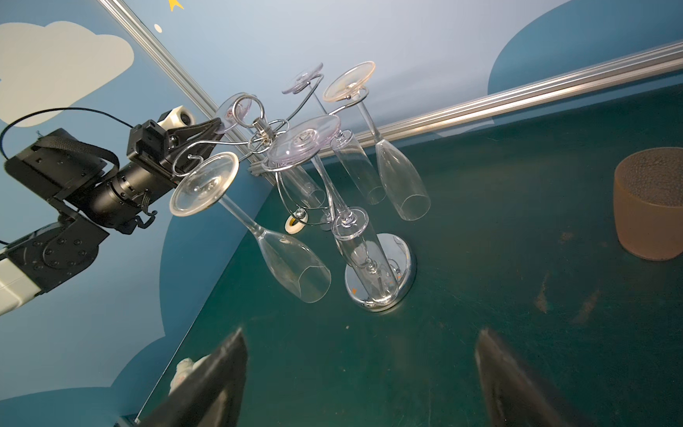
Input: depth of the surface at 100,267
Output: 0.667m
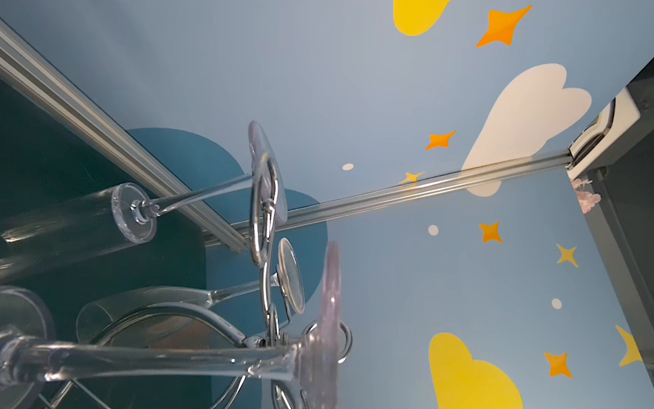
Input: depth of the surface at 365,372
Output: 0.784m
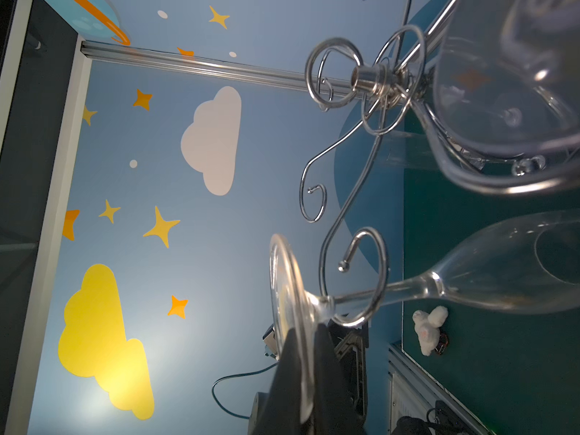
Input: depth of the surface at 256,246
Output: 0.727m
